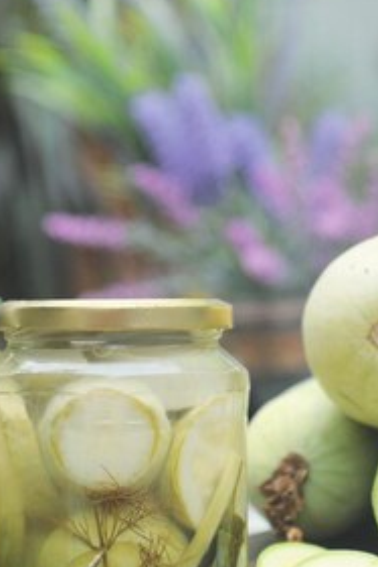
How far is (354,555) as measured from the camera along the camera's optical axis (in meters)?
0.77

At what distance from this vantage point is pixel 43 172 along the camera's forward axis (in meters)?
3.02

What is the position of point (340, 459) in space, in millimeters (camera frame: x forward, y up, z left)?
(870, -92, -79)

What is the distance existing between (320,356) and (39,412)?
172mm

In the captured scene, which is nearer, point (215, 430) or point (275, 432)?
point (215, 430)

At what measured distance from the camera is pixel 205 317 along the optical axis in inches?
29.3

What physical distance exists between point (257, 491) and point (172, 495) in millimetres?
169

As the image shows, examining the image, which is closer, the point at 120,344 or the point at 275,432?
the point at 120,344

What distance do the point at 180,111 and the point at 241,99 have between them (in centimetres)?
31

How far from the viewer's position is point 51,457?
2.37 feet

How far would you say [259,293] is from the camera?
142 cm

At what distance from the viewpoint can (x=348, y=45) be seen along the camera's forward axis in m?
5.20

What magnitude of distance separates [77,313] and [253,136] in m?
0.78

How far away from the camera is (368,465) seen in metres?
0.87

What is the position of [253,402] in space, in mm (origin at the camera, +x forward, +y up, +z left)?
(1069, -77, -42)

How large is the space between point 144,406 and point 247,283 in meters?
0.72

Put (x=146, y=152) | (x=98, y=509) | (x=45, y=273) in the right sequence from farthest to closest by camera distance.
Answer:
1. (x=45, y=273)
2. (x=146, y=152)
3. (x=98, y=509)

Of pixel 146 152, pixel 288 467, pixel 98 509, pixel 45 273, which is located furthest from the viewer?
pixel 45 273

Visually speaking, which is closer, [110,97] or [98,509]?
[98,509]

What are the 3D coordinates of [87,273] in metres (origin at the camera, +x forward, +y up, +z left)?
(2.97, 0.02, 0.18)

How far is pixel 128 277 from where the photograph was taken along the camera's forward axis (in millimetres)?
2789

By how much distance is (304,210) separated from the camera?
4.43 feet

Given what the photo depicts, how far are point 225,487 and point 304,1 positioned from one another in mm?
1089
